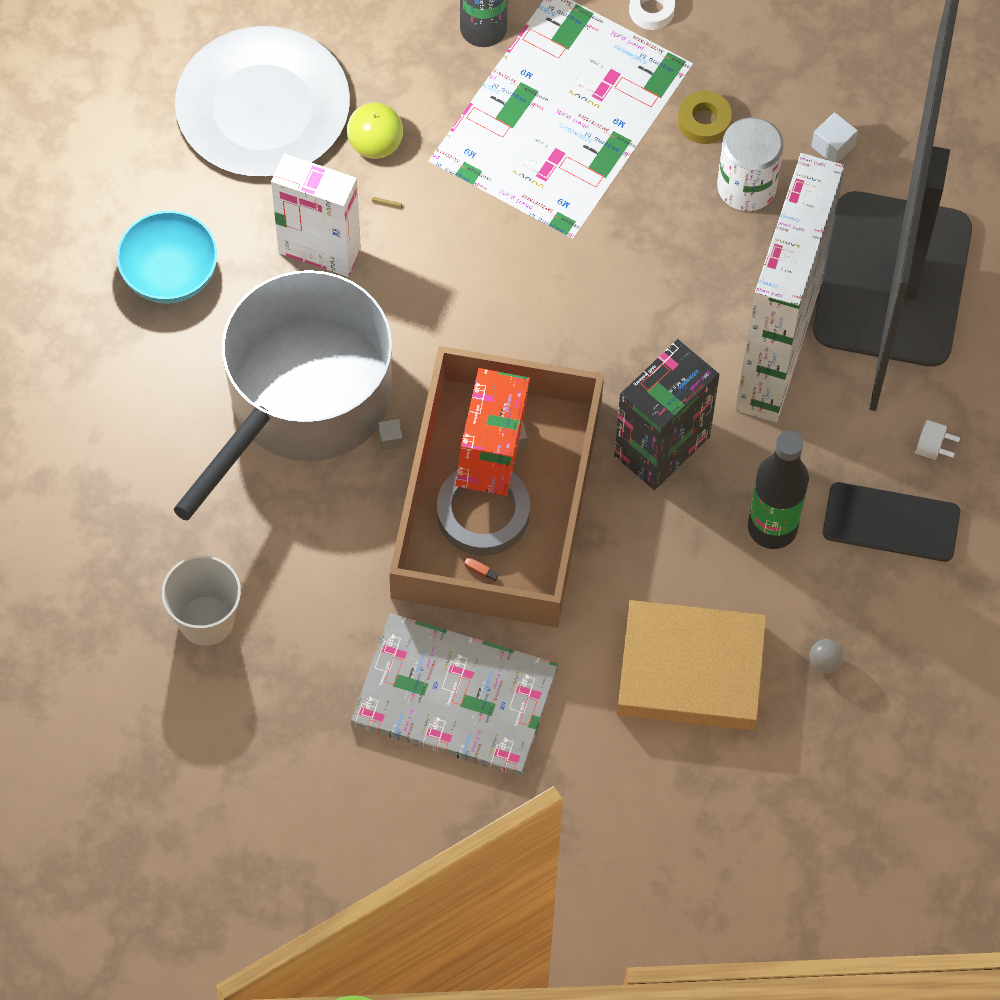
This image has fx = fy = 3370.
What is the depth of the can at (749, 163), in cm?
410.0
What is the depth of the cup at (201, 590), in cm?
383.5
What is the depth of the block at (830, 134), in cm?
416.8
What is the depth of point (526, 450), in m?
4.033
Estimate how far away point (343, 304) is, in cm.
405.5
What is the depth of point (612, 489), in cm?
401.6
